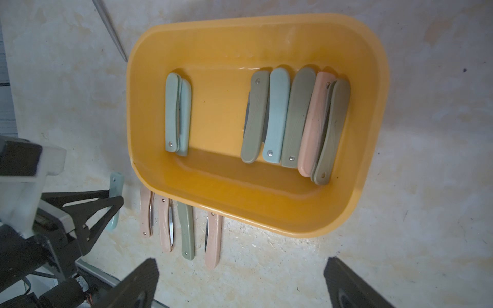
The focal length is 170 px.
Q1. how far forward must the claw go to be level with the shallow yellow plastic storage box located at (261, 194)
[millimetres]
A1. About 112 mm.

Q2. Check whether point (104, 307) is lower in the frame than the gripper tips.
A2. Yes.

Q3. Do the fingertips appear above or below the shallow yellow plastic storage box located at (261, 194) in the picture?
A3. Below.

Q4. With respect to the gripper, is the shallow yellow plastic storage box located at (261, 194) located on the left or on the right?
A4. Right.

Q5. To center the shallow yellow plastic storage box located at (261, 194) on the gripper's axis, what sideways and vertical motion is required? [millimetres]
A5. Right 20 mm, then down 43 mm.

